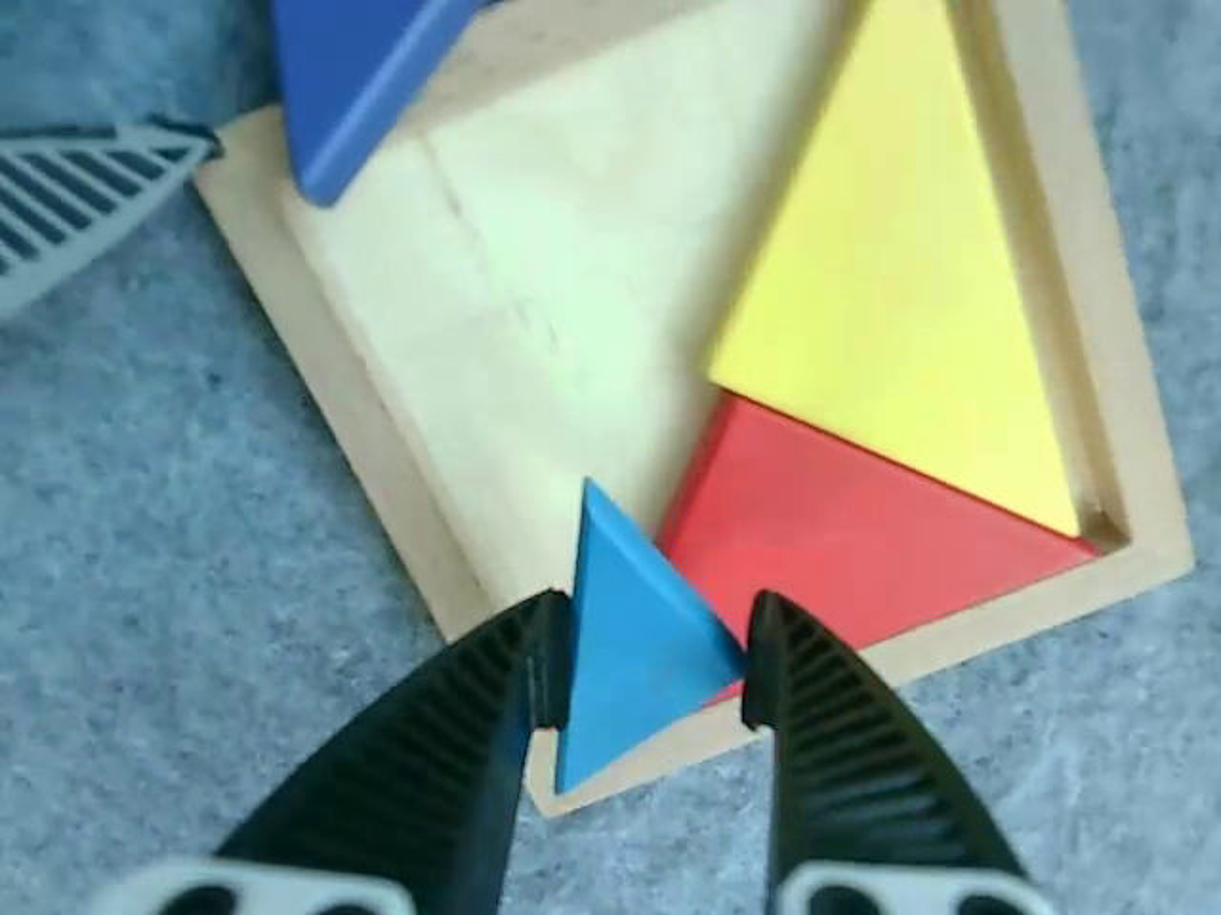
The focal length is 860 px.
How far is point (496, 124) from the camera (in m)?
0.12
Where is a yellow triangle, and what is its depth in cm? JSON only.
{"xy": [897, 286], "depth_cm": 12.7}
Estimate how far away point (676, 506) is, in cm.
13.9
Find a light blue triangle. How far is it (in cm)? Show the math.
Position in the image: (630, 658)
Edge pixels: (573, 636), (743, 651)
Size in pixels = √((743 − 573)² + (651 − 636)²) = 171 px
Actual size ≈ 2.2 cm
Depth = focal length × actual size / size in pixels = 860 × 2.2 / 171 = 11.1 cm
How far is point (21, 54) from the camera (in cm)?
11.9
